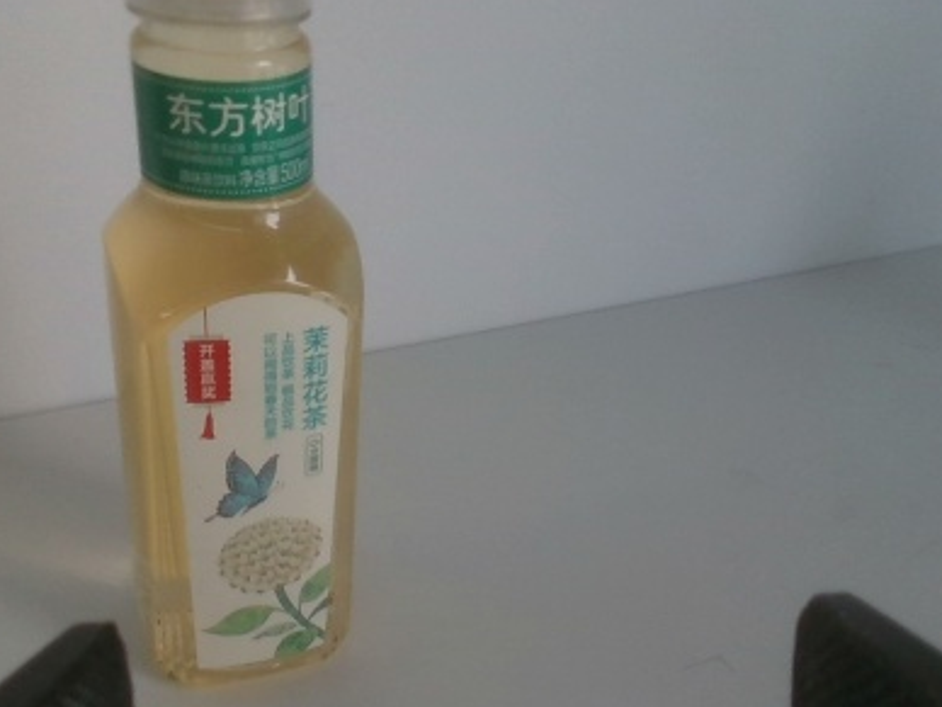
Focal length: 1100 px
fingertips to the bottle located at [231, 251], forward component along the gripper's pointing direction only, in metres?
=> 0.152 m
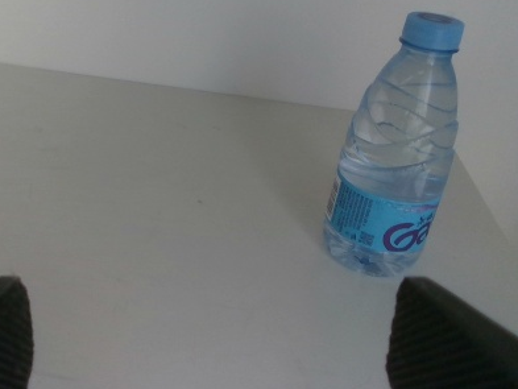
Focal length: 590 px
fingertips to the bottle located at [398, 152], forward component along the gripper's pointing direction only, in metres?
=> 0.226 m
